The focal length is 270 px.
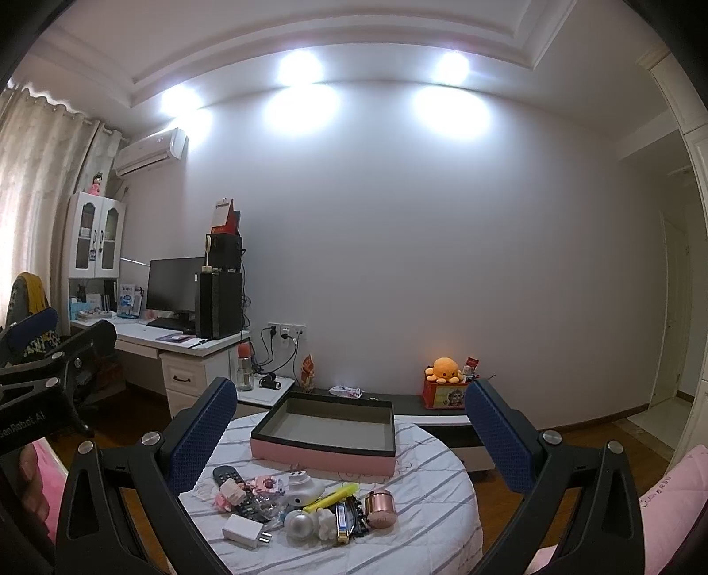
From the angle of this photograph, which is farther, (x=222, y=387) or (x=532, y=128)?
(x=532, y=128)

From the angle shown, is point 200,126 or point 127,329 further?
point 200,126

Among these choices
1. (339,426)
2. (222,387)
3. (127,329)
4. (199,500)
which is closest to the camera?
(222,387)

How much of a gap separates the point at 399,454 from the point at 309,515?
27.2cm

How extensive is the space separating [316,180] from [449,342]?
1.287 metres

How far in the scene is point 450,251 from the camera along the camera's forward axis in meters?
1.521

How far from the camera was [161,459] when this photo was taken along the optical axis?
0.184 ft

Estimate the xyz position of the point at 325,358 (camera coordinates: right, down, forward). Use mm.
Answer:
(-144, 338, 1634)

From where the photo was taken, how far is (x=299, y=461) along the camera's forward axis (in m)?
0.451

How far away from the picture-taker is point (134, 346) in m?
1.174

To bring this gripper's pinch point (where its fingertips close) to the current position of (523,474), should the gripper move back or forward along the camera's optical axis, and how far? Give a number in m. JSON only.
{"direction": "back", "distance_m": 0.071}

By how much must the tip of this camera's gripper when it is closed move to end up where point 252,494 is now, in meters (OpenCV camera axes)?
(-0.156, 0.270, 0.210)

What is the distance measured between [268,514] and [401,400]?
4.261 ft

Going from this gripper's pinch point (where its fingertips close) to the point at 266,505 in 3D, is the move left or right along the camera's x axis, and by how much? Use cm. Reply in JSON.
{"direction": "left", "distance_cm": 12.4}

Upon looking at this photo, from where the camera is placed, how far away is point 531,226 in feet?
4.759

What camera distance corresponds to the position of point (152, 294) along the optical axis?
5.139ft

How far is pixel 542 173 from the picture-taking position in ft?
4.623

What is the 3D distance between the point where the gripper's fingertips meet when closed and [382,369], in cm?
153.0

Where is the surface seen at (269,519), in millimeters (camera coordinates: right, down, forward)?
(-115, 314, 292)

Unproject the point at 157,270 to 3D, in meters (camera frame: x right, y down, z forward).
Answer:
(-1.336, -0.233, 1.564)

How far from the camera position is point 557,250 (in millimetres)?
1433

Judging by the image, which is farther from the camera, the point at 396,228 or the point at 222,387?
the point at 396,228

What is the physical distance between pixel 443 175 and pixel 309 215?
34.20 inches

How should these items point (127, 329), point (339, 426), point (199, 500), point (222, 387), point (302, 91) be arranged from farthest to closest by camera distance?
point (302, 91) > point (127, 329) > point (339, 426) > point (199, 500) > point (222, 387)

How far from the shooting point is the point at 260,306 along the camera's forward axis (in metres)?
1.659

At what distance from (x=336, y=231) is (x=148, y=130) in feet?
7.591

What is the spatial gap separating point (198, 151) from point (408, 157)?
5.229 ft
